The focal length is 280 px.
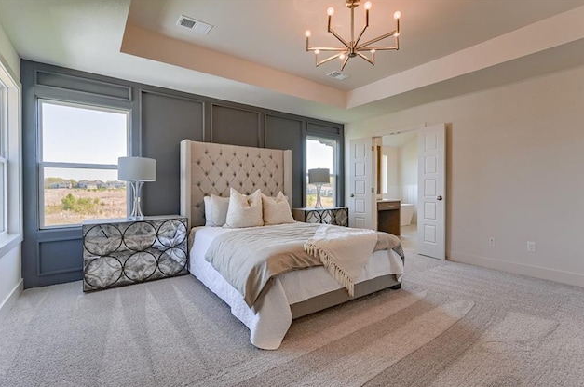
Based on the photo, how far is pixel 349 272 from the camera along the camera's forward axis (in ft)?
8.40

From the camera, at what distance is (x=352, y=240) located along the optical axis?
264cm

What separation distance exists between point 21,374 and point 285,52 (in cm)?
362

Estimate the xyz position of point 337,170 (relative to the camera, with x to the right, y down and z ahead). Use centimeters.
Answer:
(98, -49, 604)

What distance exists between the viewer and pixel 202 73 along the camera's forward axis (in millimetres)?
3408

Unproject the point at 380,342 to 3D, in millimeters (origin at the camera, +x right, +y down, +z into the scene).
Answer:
(634, 1071, 2026)

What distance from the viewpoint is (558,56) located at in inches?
115

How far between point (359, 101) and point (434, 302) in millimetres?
3206

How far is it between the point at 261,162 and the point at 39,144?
2.73 metres

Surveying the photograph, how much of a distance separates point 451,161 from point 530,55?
173cm

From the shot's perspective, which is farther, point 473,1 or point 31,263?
point 31,263

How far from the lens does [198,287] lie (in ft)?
10.3

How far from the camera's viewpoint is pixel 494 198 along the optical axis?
12.8 feet

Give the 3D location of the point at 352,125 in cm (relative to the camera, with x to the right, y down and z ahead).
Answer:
(127, -144, 593)

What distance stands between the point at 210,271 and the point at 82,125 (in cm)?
244

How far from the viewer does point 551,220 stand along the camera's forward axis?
3.41 metres

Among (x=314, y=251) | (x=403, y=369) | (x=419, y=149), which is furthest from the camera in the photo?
(x=419, y=149)

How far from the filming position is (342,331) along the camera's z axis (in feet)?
7.18

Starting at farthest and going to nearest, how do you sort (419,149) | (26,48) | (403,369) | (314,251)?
(419,149), (26,48), (314,251), (403,369)

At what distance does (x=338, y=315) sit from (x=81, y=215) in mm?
3249

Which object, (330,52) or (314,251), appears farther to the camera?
(330,52)

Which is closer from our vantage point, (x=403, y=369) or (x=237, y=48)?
(x=403, y=369)

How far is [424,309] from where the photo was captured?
2.57 m
